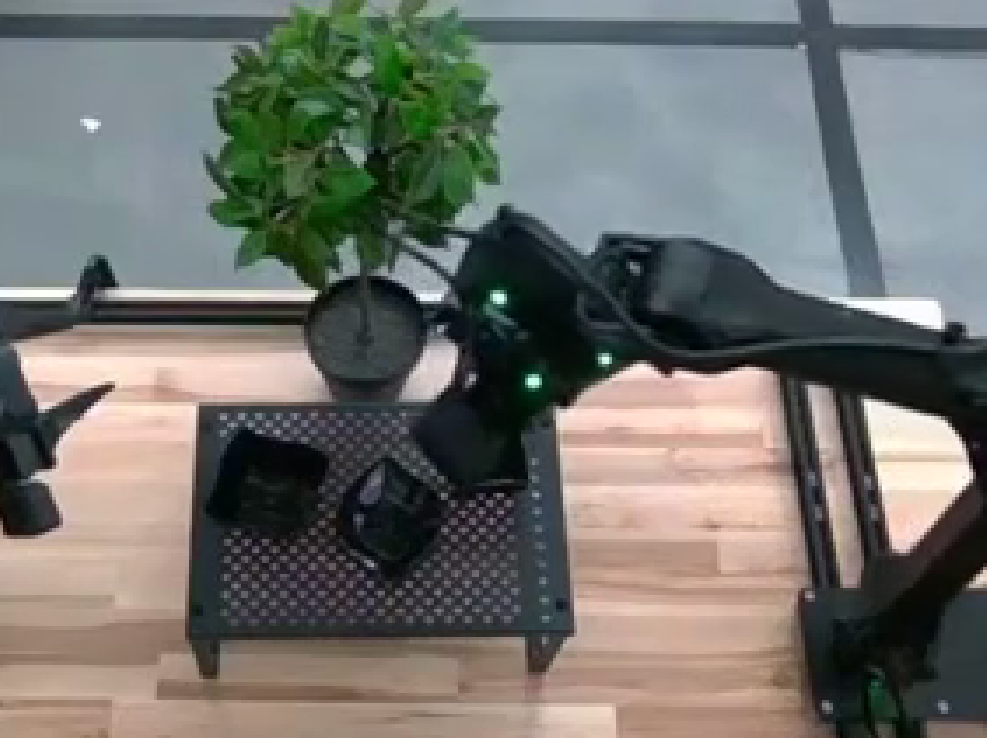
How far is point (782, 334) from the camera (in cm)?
66.4
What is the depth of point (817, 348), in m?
0.66
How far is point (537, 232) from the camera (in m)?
0.68
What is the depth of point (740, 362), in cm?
68.3
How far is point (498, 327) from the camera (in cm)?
78.2
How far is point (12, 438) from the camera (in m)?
0.68
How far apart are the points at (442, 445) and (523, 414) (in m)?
0.07
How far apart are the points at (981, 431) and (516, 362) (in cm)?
29.0
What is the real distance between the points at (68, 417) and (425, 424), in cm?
23.7
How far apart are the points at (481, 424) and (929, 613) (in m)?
0.41
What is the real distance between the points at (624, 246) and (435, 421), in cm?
16.7
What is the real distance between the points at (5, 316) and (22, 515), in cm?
11.9
